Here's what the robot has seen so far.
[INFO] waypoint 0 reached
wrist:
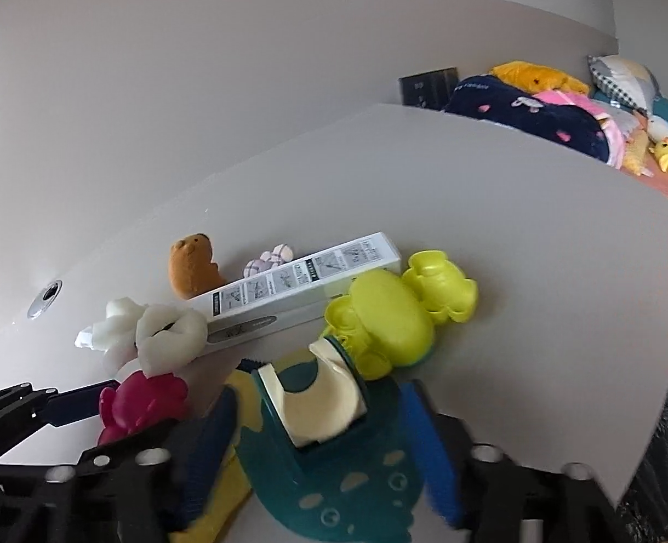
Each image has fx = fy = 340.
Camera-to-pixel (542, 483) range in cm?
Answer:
That's 6.1 cm.
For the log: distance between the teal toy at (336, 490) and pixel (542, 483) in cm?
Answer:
About 8.3 cm, straight-line.
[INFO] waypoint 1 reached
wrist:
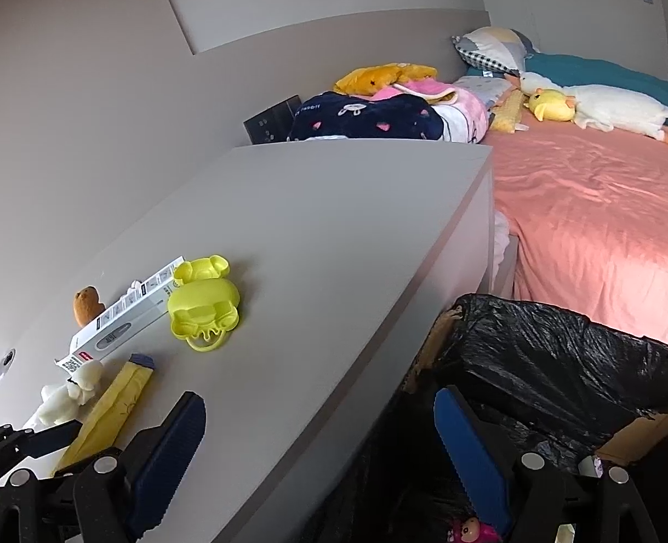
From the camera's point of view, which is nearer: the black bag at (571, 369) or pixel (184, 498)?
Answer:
Pretty sure it's pixel (184, 498).
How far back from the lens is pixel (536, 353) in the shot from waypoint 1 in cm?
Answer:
Pixel (536, 353) in the shot from waypoint 1 sits about 27.6 cm away.
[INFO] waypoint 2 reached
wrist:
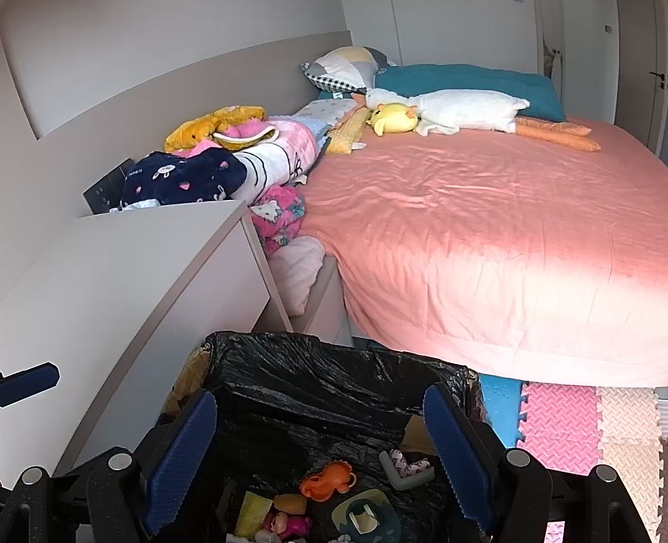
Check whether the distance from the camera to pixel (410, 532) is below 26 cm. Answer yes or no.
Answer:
no
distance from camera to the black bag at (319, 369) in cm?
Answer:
Its depth is about 35.0 cm.
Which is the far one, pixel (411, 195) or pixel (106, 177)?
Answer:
Pixel (411, 195).
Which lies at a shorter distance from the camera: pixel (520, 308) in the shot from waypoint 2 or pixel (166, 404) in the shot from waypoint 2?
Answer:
Pixel (166, 404) in the shot from waypoint 2, I think.
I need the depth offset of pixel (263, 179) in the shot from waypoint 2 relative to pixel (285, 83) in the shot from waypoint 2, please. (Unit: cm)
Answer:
My estimate is -62.5 cm.
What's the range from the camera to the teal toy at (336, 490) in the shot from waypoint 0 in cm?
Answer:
The camera is 11.5 cm from the teal toy at (336, 490) in the shot from waypoint 0.
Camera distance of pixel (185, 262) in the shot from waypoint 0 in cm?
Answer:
It's 19.9 cm away.
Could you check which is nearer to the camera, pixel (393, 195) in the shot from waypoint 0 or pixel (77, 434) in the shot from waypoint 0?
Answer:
Should be pixel (77, 434) in the shot from waypoint 0.
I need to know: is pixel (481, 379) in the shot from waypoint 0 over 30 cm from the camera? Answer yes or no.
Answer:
no
